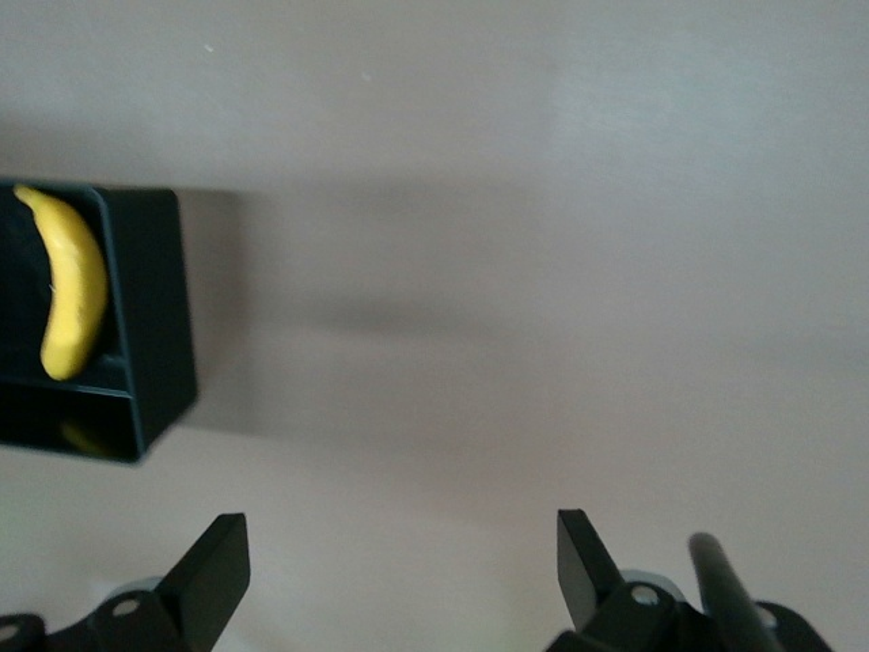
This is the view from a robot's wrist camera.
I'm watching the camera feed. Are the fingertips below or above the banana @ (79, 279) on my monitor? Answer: below
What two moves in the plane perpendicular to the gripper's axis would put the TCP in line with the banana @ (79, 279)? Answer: 30.5 centimeters to the left / 6.8 centimeters up
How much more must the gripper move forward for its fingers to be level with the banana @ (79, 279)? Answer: around 31.1 centimeters
